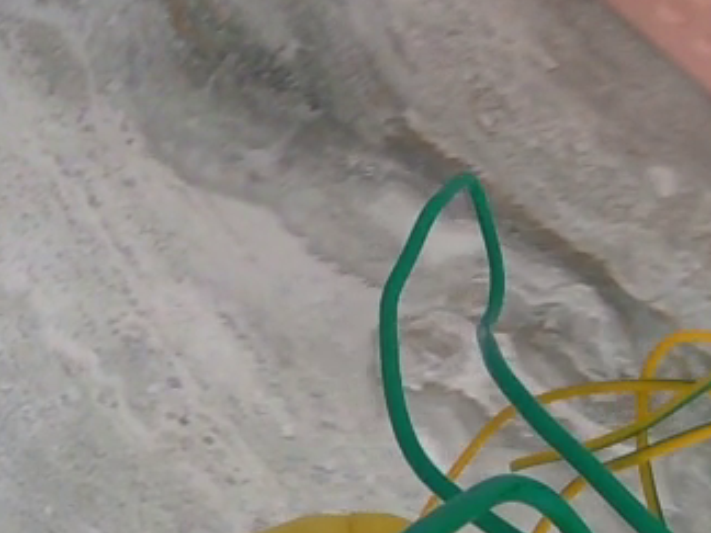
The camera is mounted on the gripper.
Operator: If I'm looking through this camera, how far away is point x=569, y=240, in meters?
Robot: 0.262 m
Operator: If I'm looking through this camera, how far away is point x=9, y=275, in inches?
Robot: 8.7 in
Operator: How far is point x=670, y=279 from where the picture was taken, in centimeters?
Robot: 26.9 cm
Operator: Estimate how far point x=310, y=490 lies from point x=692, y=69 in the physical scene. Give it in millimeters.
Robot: 175 mm
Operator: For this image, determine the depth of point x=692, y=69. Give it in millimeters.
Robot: 272 mm
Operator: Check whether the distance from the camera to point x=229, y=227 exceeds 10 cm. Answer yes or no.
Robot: Yes
